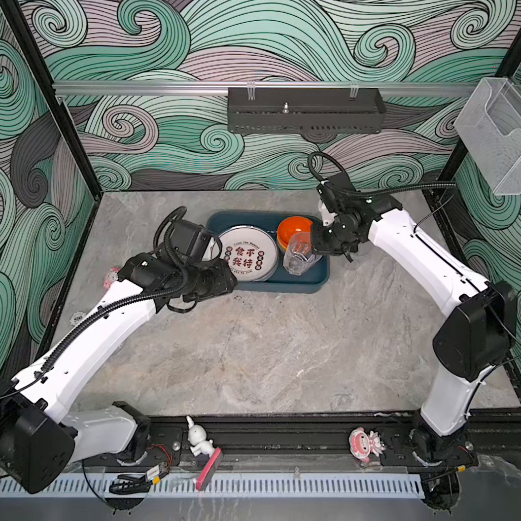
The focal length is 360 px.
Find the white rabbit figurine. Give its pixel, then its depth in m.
(199, 444), 0.722 m
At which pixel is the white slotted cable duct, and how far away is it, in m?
(78, 486), 0.707 m
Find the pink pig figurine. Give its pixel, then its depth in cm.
(363, 443), 72.2 cm
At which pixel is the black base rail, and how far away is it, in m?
(239, 444), 0.760 m
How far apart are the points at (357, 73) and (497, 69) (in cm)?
36.8
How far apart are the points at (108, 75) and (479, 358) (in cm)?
103.3
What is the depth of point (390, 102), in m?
1.040
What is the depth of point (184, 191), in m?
1.279
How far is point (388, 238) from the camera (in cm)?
57.3
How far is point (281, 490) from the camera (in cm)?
70.2
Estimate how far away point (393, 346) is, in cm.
89.6
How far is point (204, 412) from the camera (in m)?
0.801
